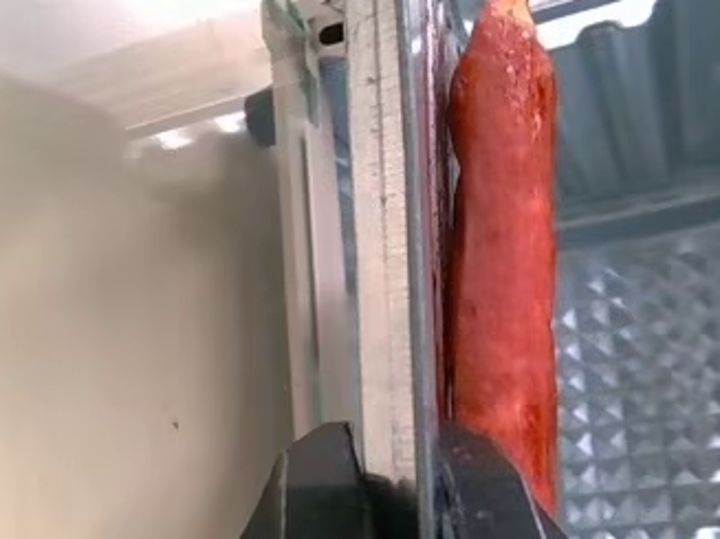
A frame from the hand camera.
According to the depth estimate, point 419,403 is 7.3 centimetres from the camera.
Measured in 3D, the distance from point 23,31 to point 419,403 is 20.0 centimetres.
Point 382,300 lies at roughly 7.5 centimetres from the camera.
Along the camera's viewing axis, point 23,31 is 23.3 centimetres out.
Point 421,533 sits 7.0 centimetres from the camera.
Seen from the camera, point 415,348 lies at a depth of 7.4 centimetres.
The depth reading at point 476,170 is 12.4 centimetres.
